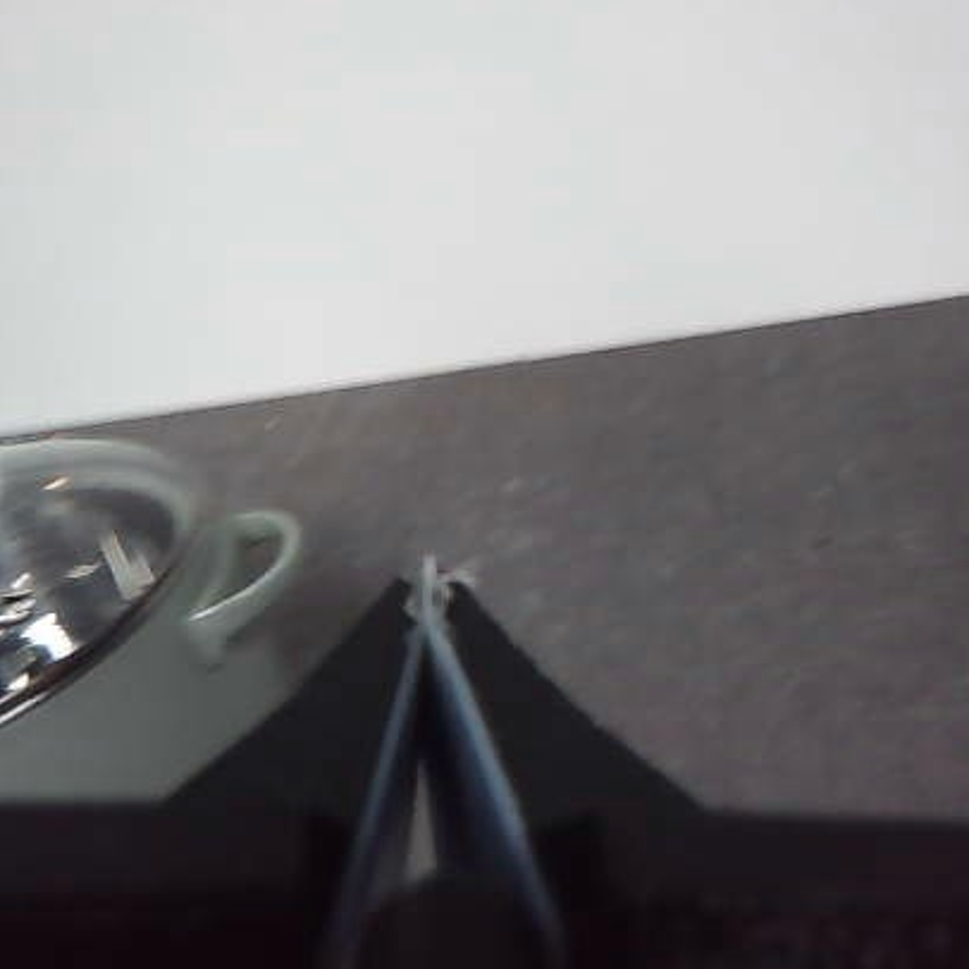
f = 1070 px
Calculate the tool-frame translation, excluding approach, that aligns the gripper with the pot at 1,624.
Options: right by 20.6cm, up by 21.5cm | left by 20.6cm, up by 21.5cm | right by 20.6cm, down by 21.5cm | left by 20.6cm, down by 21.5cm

left by 20.6cm, down by 21.5cm

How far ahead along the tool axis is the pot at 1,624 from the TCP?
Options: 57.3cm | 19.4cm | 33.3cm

33.3cm

